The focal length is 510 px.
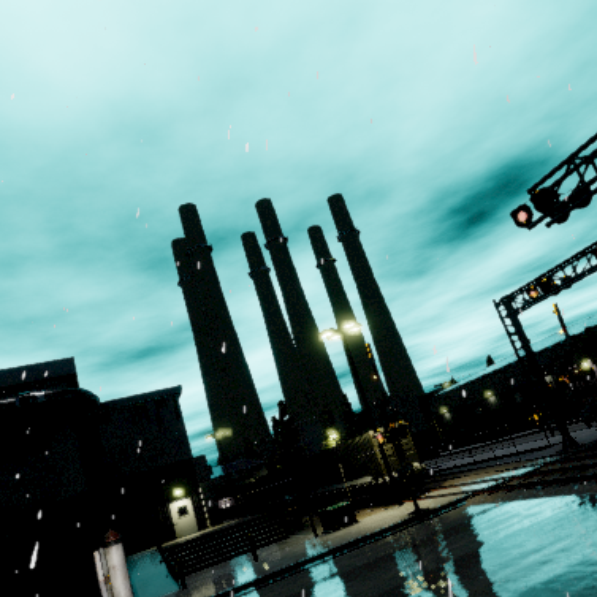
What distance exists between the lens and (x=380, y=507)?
2768cm

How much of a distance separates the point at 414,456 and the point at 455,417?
43.9 m

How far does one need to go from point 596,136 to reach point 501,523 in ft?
37.0

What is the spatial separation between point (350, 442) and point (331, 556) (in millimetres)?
12525

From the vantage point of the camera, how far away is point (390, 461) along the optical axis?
91.6 ft

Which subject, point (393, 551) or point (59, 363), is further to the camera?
point (59, 363)

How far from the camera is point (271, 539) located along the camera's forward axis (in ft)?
88.3

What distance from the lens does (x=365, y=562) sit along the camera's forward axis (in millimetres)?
15558

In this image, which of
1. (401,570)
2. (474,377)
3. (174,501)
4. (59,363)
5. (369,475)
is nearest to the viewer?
(401,570)

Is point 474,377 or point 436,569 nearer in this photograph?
point 436,569

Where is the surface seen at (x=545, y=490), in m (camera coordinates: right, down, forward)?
(8.87, 7.01, 17.69)

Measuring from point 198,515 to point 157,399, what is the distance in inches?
805

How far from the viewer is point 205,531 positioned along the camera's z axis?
106ft

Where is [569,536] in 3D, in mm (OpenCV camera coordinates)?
(6364, 5666, 11480)

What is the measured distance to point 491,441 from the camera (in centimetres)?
6066

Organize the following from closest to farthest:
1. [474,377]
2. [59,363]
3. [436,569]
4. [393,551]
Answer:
[436,569] → [393,551] → [59,363] → [474,377]

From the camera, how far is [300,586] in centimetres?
1508

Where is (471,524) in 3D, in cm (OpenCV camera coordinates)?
(574, 765, 1628)

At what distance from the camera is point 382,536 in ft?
62.7

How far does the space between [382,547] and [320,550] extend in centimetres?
300

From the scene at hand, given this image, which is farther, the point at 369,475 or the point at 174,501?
the point at 174,501

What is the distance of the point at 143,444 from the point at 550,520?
44.1 m

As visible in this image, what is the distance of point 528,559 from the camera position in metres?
10.6
